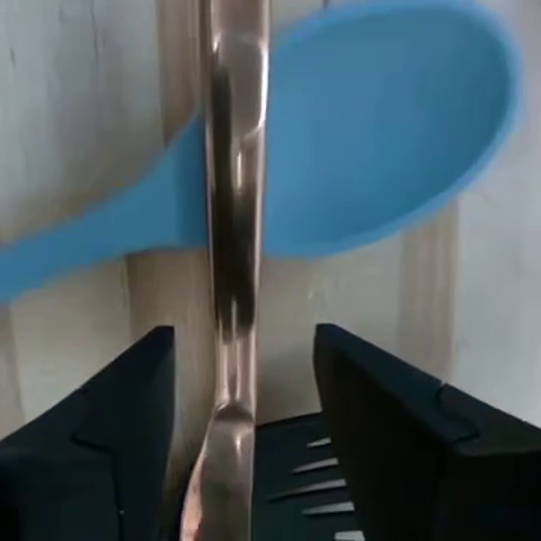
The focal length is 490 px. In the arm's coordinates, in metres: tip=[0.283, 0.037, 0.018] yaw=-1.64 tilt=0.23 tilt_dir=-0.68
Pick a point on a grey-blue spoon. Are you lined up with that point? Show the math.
Grey-blue spoon: pixel (361, 137)
Going straight down, the gripper lands at: (242, 328)
Offset right in the image ~ 0.028 m
Offset up in the image ~ 0.047 m
Image right, in the arm's axes = (cos(yaw), sin(yaw)) = (cos(-1.64), sin(-1.64)) = (-0.069, -0.998)
Image up, in the arm's axes = (-sin(yaw), cos(yaw)) = (0.998, -0.069)
Move = offset right * image right + offset up * image up = 0.028 * (-0.069, -0.998) + 0.047 * (0.998, -0.069) = (0.045, -0.031) m
Goal = tip + move = (0.283, 0.037) + (0.045, -0.031) = (0.328, 0.006) m
Distance to move = sqrt(0.045**2 + (-0.031)**2) = 0.055 m
Lined up (within 0.02 m)? 0.055 >= 0.02, so no
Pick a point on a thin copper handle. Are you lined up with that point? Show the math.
Thin copper handle: pixel (233, 226)
Going straight down, the gripper lands at: (242, 328)
Offset right in the image ~ -0.004 m
Offset up in the image ~ 0.027 m
Image right, in the arm's axes = (cos(yaw), sin(yaw)) = (cos(-1.64), sin(-1.64)) = (-0.069, -0.998)
Image up, in the arm's axes = (-sin(yaw), cos(yaw)) = (0.998, -0.069)
Move = offset right * image right + offset up * image up = -0.004 * (-0.069, -0.998) + 0.027 * (0.998, -0.069) = (0.027, 0.002) m
Goal = tip + move = (0.283, 0.037) + (0.027, 0.002) = (0.310, 0.039) m
Distance to move = sqrt(0.027**2 + 0.002**2) = 0.027 m
Lined up (within 0.02 m)? 0.027 >= 0.02, so no
